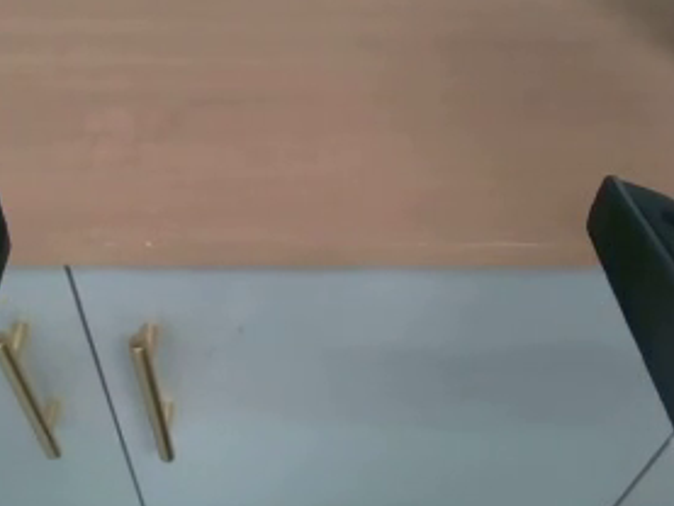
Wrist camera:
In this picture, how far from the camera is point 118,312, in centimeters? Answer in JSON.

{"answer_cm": 42.2}

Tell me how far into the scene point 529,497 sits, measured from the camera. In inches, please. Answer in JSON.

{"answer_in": 27.3}

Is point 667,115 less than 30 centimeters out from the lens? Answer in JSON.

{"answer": false}

